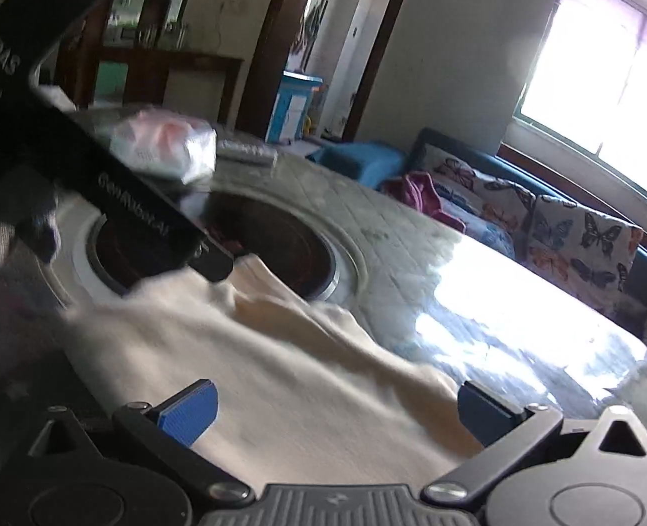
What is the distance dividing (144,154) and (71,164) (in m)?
0.34

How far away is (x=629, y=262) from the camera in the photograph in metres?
1.46

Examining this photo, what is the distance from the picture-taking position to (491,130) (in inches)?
72.79

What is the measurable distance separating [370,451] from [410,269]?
0.25 m

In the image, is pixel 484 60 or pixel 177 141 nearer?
pixel 177 141

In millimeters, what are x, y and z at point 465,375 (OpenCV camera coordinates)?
(112, 88, 269)

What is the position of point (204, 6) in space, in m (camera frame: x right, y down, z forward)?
(-0.934, -2.017, 2.292)

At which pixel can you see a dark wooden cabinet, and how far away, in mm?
(162,72), 2465 mm

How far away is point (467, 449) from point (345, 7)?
482.1cm

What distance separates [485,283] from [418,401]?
0.28 m

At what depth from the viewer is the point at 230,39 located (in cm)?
231.3

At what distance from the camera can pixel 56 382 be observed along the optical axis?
0.539ft

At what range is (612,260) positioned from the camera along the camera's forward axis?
4.873ft

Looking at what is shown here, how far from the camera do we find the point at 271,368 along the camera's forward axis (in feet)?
0.70

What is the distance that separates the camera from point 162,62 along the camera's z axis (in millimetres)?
2327

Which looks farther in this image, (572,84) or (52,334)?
(572,84)

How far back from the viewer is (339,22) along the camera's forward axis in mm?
3866

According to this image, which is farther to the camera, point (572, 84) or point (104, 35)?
point (104, 35)

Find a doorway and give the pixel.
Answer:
[337, 42]
